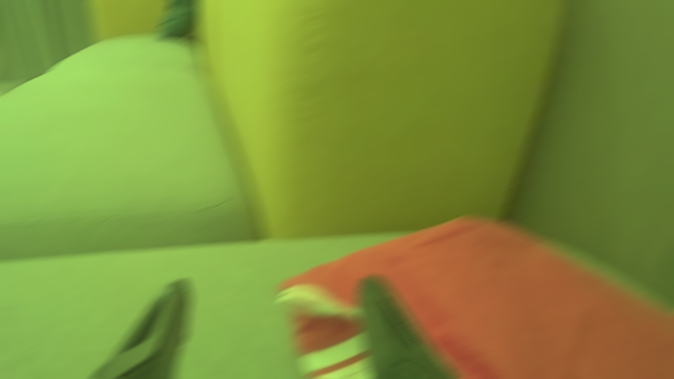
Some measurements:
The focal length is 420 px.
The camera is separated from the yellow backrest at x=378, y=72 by 0.452 metres.
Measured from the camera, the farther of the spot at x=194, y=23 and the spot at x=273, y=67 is the spot at x=194, y=23.
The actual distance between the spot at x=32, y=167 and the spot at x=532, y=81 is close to 0.619 metres.
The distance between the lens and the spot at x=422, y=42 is 0.454 metres.
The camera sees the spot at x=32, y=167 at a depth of 0.521 metres.
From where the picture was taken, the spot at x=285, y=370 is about 0.221 metres away.
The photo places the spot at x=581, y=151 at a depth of 0.503 metres.
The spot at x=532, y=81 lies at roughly 0.514 metres from the camera.
